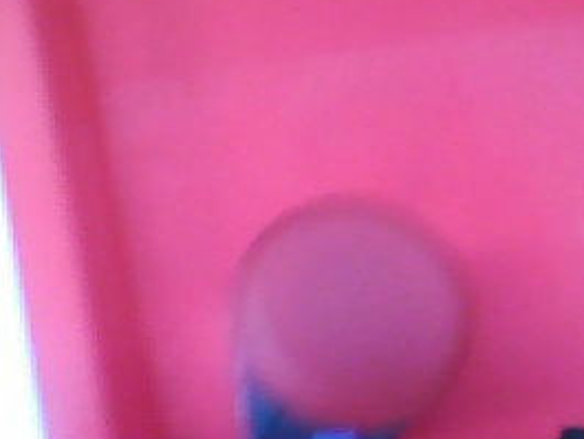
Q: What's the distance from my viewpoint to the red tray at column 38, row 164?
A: 0.219m
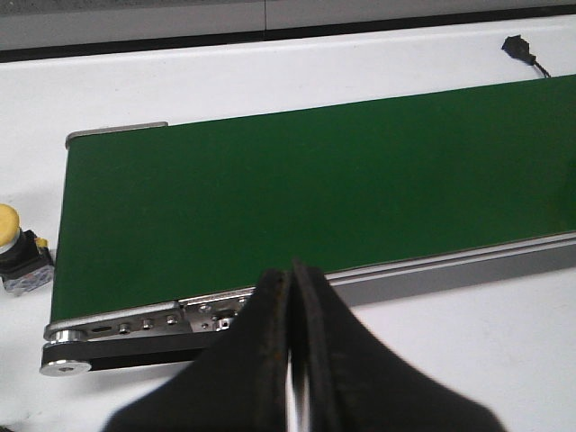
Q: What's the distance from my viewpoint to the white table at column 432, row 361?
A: 0.333m
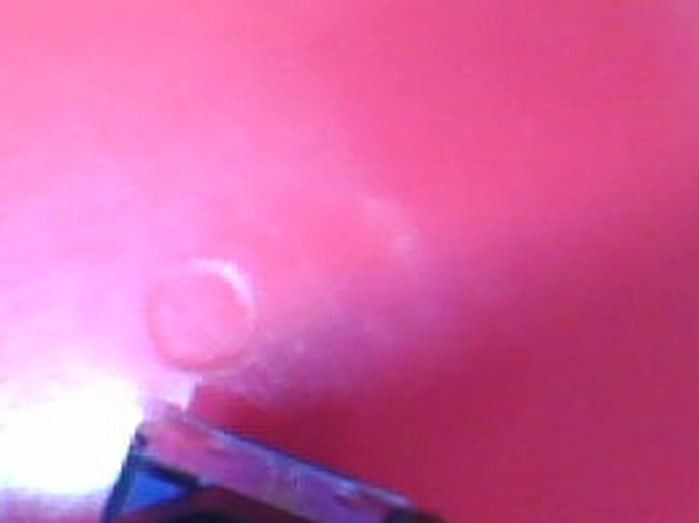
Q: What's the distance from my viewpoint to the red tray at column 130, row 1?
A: 0.186m
